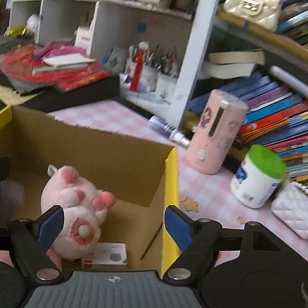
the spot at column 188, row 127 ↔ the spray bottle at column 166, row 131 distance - 6.8 centimeters.
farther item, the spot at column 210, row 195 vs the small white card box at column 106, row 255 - The spot at column 210, row 195.
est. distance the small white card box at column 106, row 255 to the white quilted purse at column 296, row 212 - 37.2 centimeters.
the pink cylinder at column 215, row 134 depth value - 42.0 centimeters.
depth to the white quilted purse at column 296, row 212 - 37.5 centimeters.
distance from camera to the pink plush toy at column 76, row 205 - 22.3 centimeters.
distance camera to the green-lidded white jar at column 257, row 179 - 38.7 centimeters.
